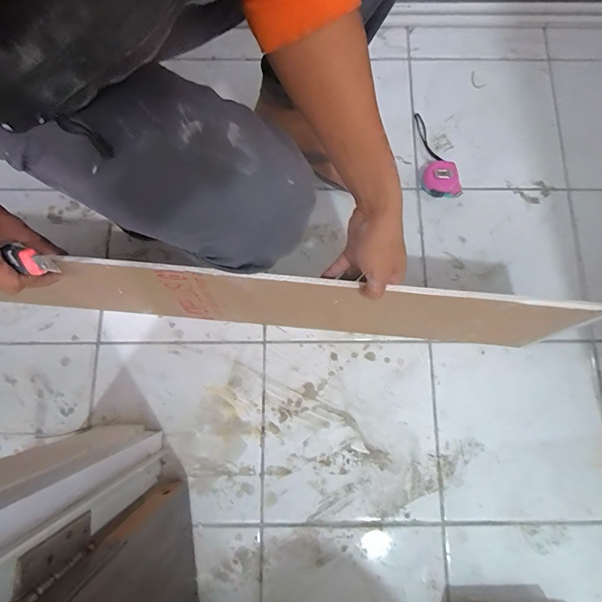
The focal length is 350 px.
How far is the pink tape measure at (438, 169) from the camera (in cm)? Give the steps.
Edge pixels: (419, 113), (428, 194)
True size ~ 16.2 cm
Apparent size = sqrt((428 - 419)**2 + (194 - 113)**2) = 81 px
Distance from the camera = focal length * true size / apparent size = 350 * 16.2 / 81 = 70.0 cm
